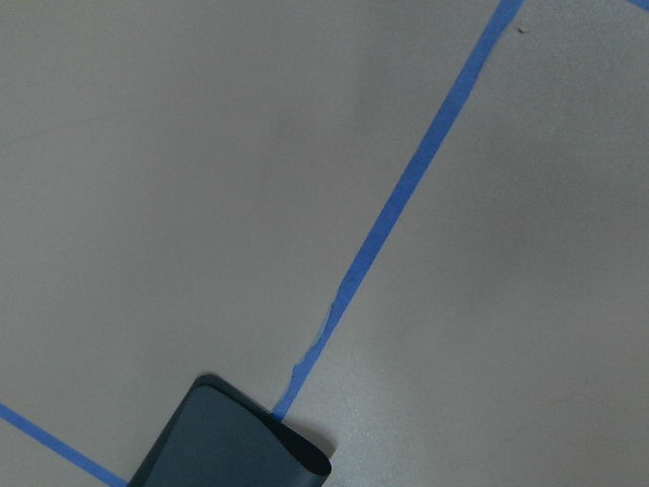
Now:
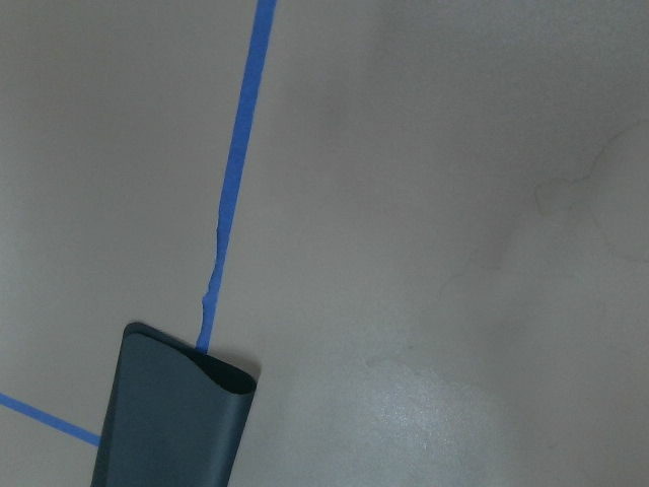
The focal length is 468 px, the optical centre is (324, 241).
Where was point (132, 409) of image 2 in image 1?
[180, 463]
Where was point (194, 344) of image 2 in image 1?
[270, 409]
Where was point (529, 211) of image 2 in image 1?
[645, 361]
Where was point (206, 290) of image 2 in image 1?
[300, 359]
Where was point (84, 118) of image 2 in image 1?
[223, 161]
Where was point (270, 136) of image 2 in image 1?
[417, 231]
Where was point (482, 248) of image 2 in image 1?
[593, 383]
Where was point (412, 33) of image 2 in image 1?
[584, 180]
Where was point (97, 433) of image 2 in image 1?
[125, 478]
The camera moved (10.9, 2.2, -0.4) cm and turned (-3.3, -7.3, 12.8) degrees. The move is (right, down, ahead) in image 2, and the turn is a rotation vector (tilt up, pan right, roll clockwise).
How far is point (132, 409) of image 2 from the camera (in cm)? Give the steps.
In image 1: (180, 463)
Lens distortion: small
With the camera's turn undone = (180, 463) rotated by (3.3, 7.3, -12.8) degrees = (292, 445)
Parallax in x = 292 − 132 = 160 px
Pixels from centre = 292 − 324 = -32 px
Depth = (focal length × move right − pixels from centre × move ahead) ÷ parallax = (468 × 10.9 − (-32) × (-0.4)) ÷ 160 = (5101.2 − 12.8) ÷ 160 = 5088.4 ÷ 160 = 31.8 cm
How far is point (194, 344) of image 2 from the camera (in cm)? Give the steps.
In image 1: (270, 409)
Lens distortion: small
With the camera's turn undone = (270, 409) rotated by (3.3, 7.3, -12.8) degrees = (365, 380)
Parallax in x = 365 − 194 = 171 px
Pixels from centre = 365 − 324 = 41 px
Depth = (focal length × move right − pixels from centre × move ahead) ÷ parallax = (468 × 10.9 − 41 × (-0.4)) ÷ 171 = (5101.2 − (-16.4)) ÷ 171 = 5117.6 ÷ 171 = 29.9 cm
